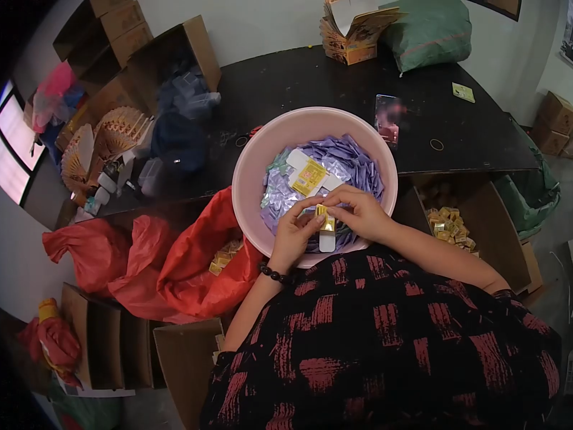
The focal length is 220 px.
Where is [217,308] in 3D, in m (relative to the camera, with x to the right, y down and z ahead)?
(-0.189, 0.243, 0.522)

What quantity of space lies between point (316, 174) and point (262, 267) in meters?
0.257

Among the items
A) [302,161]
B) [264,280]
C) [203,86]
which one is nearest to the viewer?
[264,280]

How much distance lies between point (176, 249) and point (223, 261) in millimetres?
163

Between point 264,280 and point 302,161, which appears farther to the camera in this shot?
point 302,161

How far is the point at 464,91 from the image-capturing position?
600mm

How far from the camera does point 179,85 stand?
0.826m

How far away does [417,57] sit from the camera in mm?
629

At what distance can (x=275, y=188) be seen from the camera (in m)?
0.547

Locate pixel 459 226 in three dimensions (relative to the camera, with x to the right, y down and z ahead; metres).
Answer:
(0.719, 0.052, 0.712)

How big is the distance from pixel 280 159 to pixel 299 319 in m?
0.424

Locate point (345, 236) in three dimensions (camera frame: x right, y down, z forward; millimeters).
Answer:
(125, 45, 460)

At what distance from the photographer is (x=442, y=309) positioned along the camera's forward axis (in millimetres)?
176

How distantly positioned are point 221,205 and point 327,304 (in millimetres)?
425

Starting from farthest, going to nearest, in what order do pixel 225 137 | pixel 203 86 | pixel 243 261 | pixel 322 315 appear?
pixel 203 86, pixel 225 137, pixel 243 261, pixel 322 315

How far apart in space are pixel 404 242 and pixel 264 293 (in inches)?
10.12

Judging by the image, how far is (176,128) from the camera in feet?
2.255

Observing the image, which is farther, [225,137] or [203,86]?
[203,86]

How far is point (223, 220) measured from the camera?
609 millimetres

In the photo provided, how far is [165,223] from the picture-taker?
2.228ft

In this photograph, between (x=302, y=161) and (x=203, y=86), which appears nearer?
(x=302, y=161)

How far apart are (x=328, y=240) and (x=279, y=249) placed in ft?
0.367

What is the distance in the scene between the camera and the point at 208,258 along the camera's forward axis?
701 millimetres
